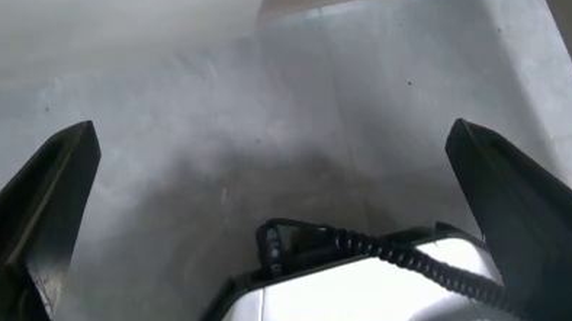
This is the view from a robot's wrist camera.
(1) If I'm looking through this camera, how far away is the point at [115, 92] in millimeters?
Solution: around 673 mm
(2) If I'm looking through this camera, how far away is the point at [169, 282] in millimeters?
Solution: around 692 mm
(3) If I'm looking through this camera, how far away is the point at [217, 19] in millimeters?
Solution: around 514 mm
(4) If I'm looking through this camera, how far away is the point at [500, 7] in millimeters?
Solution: around 773 mm
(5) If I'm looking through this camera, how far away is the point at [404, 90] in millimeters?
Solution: around 748 mm
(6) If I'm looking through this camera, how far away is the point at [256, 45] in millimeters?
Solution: around 709 mm
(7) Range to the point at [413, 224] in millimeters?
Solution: around 752 mm
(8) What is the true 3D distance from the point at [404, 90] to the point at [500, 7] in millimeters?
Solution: around 206 mm
